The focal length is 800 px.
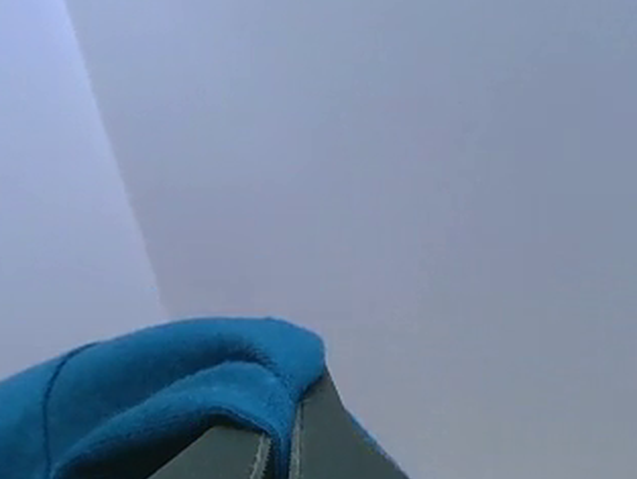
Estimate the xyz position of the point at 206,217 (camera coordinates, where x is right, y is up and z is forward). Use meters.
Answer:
(-0.140, 0.027, 1.003)

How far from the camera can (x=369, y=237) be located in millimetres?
863

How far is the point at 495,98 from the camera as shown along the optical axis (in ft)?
2.338

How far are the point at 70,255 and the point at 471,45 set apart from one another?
1.868 ft

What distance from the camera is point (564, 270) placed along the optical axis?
73.8 centimetres

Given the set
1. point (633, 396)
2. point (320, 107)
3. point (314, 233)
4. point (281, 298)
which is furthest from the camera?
point (281, 298)

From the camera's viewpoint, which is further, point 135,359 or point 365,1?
point 365,1

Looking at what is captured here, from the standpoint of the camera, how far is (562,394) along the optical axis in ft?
2.612

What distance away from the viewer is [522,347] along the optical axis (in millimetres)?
803

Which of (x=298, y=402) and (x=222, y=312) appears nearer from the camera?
(x=298, y=402)

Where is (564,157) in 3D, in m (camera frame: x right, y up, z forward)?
(0.214, 0.071, 0.695)

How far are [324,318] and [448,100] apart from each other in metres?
0.329

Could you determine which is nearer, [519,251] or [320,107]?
[519,251]

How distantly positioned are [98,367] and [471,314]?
703 mm

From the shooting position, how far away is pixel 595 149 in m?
0.677

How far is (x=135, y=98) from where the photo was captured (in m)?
0.992

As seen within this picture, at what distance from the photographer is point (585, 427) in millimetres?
797

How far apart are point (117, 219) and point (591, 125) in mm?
635

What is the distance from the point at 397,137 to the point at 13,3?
1.575 ft

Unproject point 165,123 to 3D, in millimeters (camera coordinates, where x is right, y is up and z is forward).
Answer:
(-186, 141, 979)

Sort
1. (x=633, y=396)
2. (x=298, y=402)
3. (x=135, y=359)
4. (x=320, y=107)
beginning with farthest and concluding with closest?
(x=320, y=107)
(x=633, y=396)
(x=135, y=359)
(x=298, y=402)

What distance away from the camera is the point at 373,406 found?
0.967m

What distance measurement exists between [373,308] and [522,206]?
0.232 m
